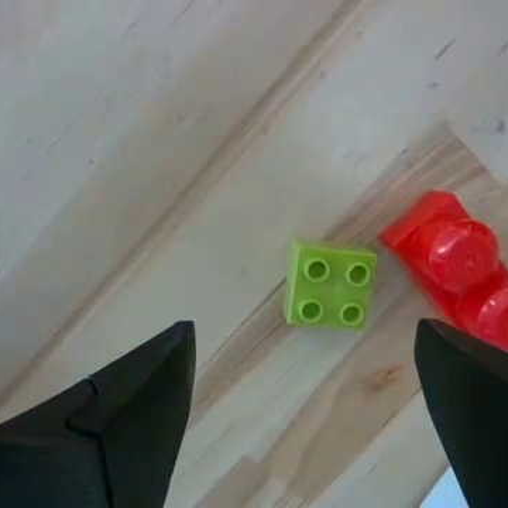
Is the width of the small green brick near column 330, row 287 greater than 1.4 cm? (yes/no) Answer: yes
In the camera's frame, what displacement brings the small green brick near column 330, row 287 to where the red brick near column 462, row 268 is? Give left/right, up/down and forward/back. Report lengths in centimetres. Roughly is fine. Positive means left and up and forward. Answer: (-5, 1, -1)
